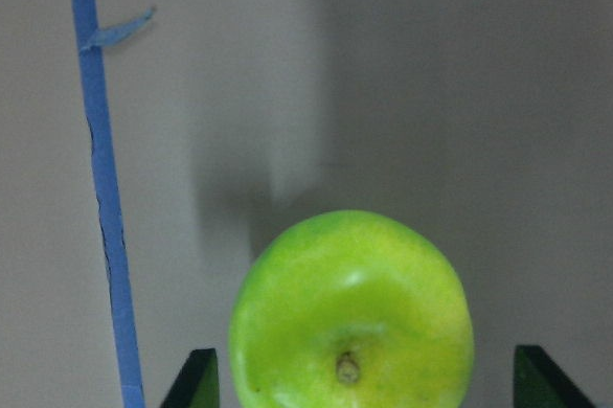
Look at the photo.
<question>In 3D, how far are the fingertips from the green apple, in inches? Return JSON.</question>
<answer>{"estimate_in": 1.2}</answer>
